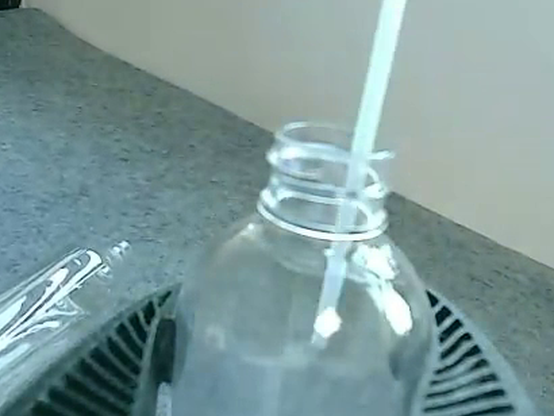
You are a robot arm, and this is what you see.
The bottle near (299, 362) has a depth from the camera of 10.8 cm.
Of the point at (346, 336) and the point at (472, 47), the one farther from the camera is the point at (472, 47).
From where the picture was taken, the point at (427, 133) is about 48.2 cm away.
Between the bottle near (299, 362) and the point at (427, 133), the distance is 40.1 cm.
